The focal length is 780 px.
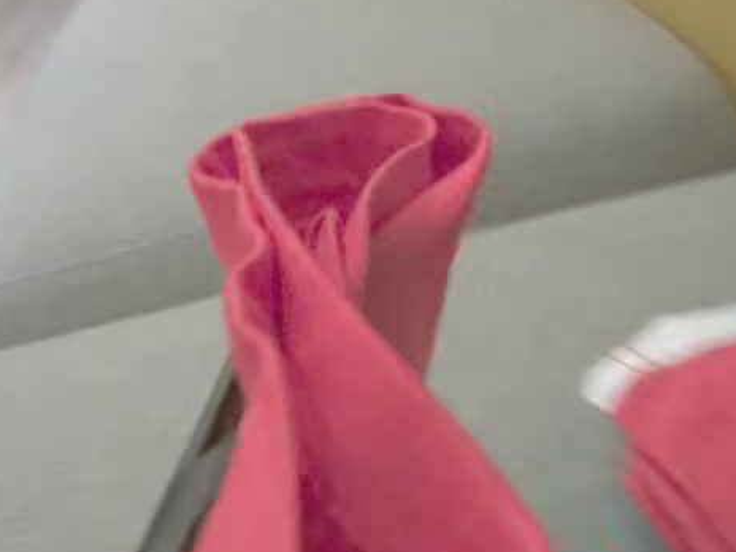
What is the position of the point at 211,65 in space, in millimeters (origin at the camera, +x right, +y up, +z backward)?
(-123, 165, -605)

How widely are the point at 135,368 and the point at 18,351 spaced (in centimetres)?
8.1

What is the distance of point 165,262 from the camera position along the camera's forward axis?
476 mm

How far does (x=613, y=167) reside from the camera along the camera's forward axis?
48.0 cm

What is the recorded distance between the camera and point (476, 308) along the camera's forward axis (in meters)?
0.299

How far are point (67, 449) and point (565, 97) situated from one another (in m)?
0.361

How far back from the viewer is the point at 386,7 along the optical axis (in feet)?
2.087

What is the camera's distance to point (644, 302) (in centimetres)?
28.3

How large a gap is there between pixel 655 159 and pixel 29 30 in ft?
7.719

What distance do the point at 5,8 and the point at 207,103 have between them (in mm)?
2609

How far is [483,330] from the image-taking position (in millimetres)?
287

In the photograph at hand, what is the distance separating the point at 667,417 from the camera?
0.192 m

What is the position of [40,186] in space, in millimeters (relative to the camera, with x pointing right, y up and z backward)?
(-229, 63, -529)

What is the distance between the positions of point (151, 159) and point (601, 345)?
35.3cm

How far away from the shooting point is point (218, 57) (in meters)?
0.619

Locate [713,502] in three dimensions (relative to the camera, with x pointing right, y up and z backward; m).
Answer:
(0.074, -0.049, -0.176)

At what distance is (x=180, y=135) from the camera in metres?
0.531

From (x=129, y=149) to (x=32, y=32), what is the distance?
2.091 meters

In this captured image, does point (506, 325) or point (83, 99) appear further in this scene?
point (83, 99)
